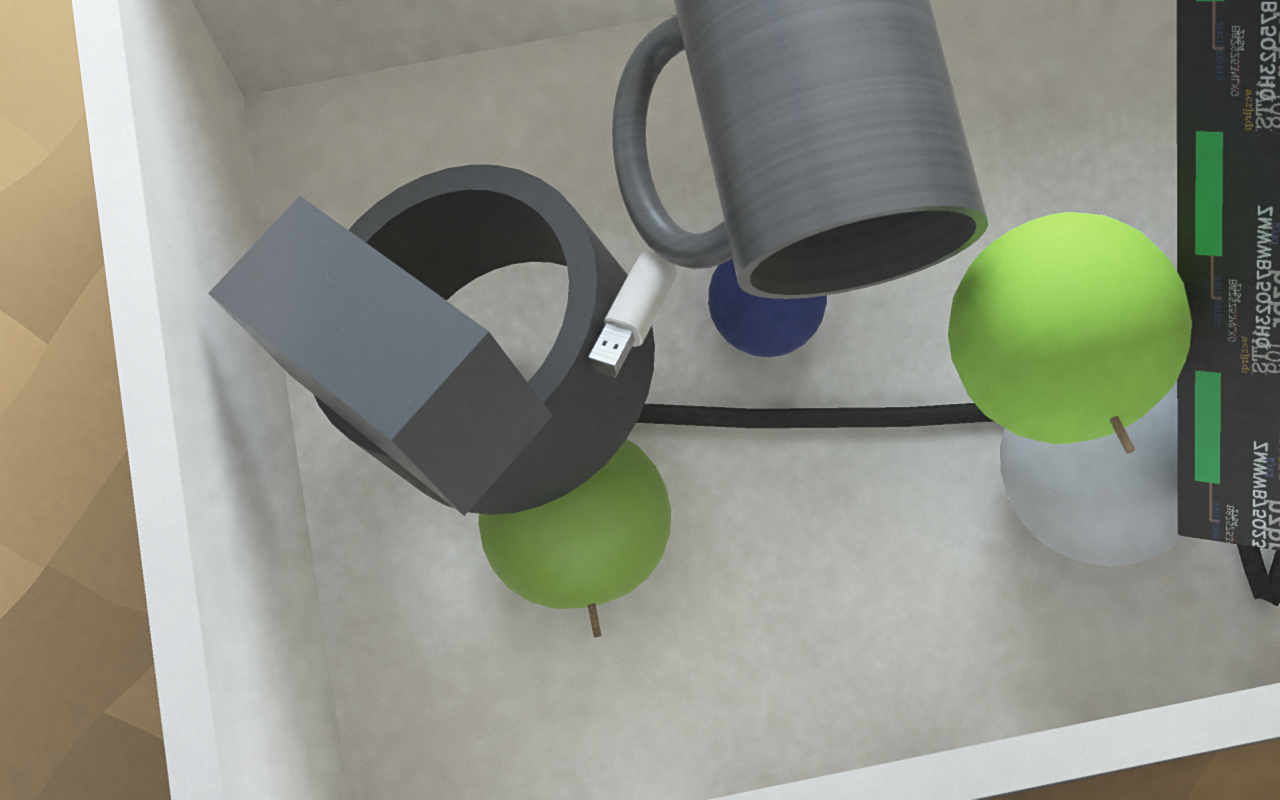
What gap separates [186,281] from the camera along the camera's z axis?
0.463m

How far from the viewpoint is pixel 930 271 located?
599 mm

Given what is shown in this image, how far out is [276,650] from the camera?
1.595ft

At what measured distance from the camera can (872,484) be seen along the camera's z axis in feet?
1.903

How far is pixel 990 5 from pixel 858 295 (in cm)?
12.0

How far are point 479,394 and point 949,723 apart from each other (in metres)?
0.210

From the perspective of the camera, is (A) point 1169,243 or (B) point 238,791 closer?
(B) point 238,791

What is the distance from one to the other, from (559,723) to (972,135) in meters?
0.248

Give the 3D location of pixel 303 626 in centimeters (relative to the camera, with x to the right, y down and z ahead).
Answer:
(-10.3, 6.9, 53.5)

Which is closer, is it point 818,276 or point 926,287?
point 818,276

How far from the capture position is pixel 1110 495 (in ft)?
1.695

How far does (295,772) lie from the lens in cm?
48.0

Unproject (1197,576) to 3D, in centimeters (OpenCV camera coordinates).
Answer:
(18.2, 5.8, 57.1)

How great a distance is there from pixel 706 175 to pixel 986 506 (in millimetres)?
149

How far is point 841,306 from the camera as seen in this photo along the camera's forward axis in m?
0.597

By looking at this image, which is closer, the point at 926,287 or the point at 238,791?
the point at 238,791

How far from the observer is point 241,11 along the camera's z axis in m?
0.565
